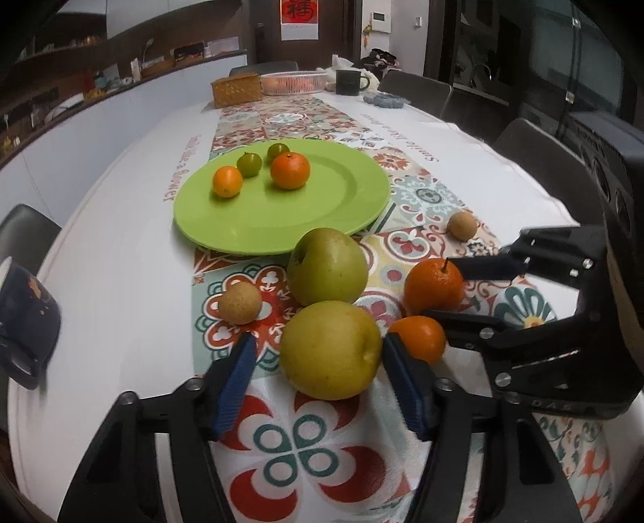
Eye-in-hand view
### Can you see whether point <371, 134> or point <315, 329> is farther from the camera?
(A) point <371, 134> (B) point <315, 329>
(A) point <371, 134>

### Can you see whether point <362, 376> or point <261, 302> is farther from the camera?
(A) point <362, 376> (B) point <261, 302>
(B) point <261, 302>

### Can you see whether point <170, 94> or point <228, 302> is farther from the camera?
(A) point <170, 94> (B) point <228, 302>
(A) point <170, 94>

